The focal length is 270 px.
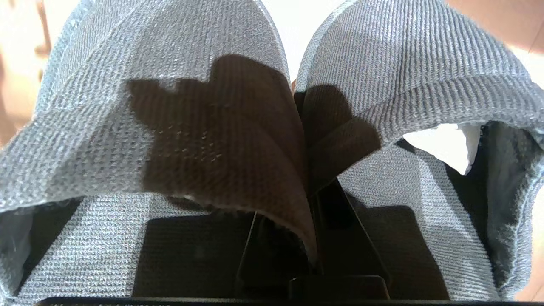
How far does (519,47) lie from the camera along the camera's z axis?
0.39 m

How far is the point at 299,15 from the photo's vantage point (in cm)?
39.0

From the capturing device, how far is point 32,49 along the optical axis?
41.7cm

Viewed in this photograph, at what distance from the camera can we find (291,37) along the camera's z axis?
39.8cm

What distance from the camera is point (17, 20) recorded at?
0.40 metres

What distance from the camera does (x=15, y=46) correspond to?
0.42 m
